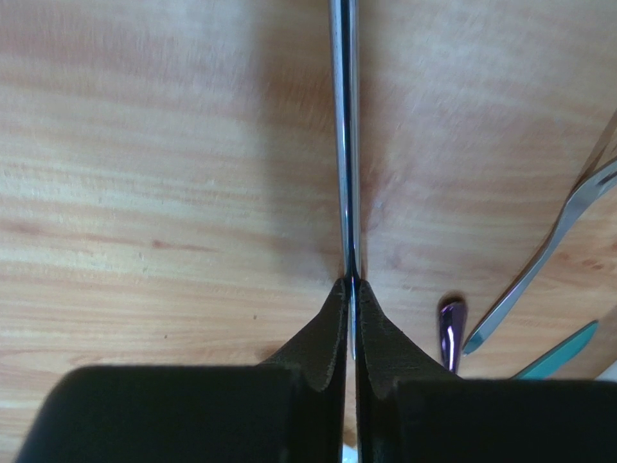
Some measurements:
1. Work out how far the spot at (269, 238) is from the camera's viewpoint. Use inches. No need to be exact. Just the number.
5
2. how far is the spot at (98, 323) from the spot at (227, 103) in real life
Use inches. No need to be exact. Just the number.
4
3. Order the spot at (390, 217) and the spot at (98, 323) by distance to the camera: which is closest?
spot at (390, 217)
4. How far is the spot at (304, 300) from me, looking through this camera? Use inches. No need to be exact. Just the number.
6
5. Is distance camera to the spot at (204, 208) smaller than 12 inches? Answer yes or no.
yes
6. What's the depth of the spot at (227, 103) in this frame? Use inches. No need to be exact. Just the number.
4
